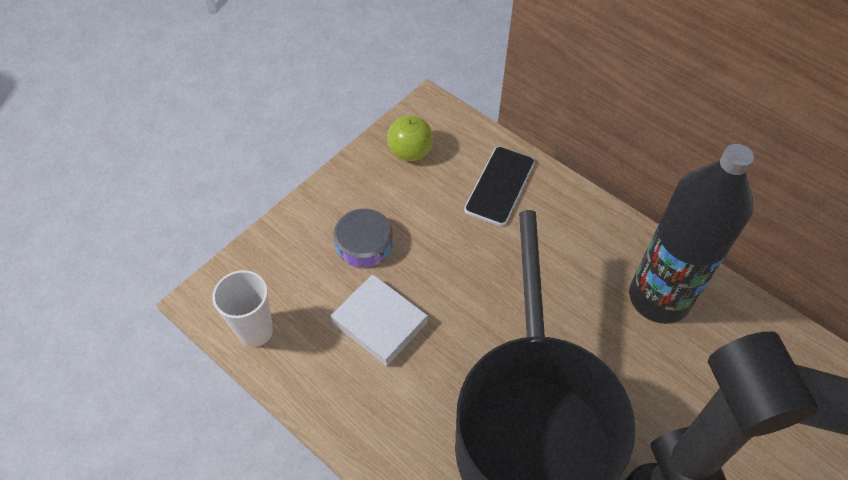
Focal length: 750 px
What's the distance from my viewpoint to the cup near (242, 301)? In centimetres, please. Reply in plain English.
From where the picture was taken, the cup near (242, 301) is about 99.7 centimetres away.
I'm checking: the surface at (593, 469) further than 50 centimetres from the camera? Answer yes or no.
Yes.
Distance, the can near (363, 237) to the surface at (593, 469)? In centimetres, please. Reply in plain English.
The distance from the can near (363, 237) to the surface at (593, 469) is 43.5 centimetres.
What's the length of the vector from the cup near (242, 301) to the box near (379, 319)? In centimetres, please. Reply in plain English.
The direct distance between the cup near (242, 301) and the box near (379, 319) works out to 18.4 centimetres.
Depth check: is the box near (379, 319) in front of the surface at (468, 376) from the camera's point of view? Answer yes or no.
No.
